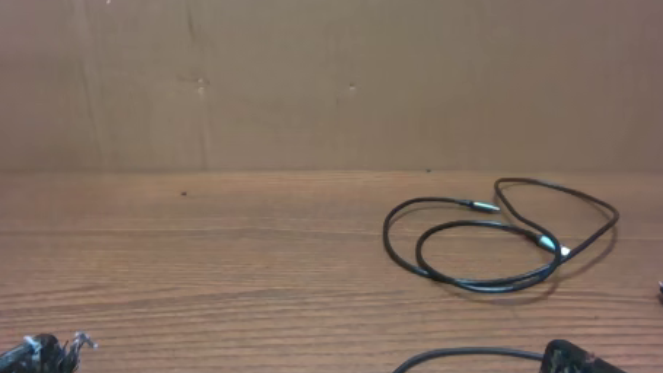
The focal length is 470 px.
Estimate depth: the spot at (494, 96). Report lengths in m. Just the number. 0.597
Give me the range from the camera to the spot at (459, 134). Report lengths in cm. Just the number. 61.7
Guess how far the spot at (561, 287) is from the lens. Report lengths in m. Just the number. 0.407
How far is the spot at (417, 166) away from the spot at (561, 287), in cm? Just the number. 26.7
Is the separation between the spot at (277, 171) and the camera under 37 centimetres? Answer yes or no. no
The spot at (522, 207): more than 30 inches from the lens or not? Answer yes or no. no
